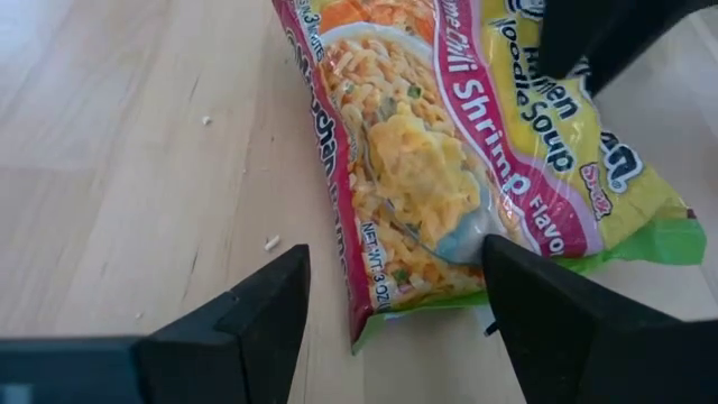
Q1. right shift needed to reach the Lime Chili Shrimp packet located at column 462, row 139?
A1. Yep.

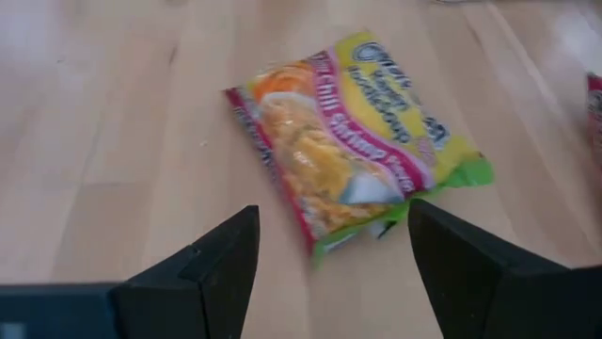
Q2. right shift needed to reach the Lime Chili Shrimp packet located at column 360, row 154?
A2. Yep.

